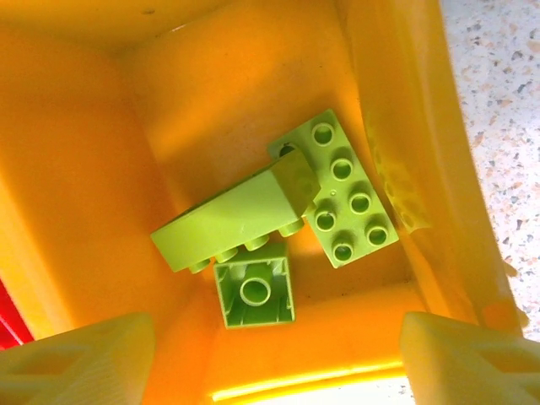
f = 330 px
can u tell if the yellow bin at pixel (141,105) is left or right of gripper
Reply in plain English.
Left, judging by the image.
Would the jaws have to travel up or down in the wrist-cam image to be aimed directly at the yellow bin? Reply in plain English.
That's a move up.
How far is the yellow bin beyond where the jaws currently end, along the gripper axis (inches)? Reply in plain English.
It's 3.5 inches.
